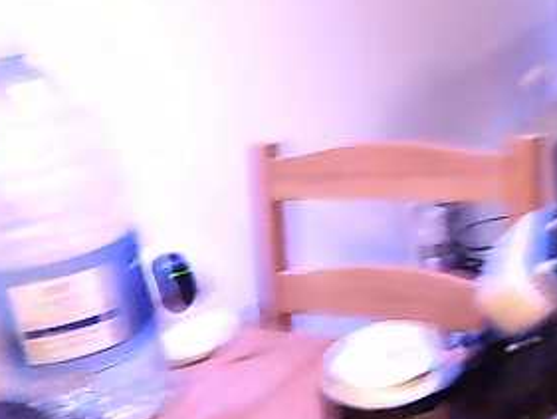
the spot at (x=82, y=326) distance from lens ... 71.7 cm
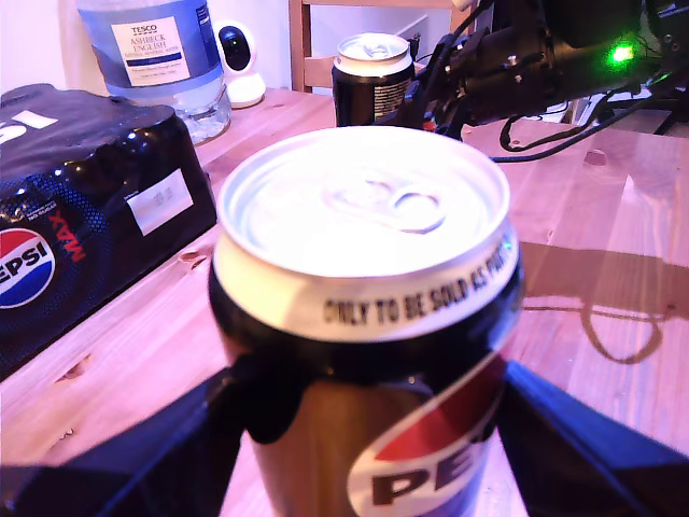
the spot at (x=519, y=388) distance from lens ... 10.8 cm
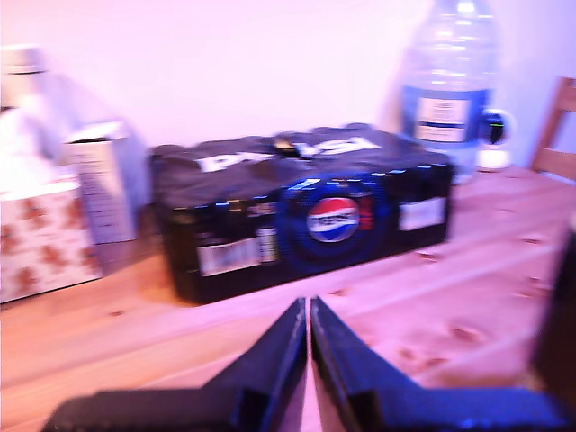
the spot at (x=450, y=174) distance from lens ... 53.5 cm
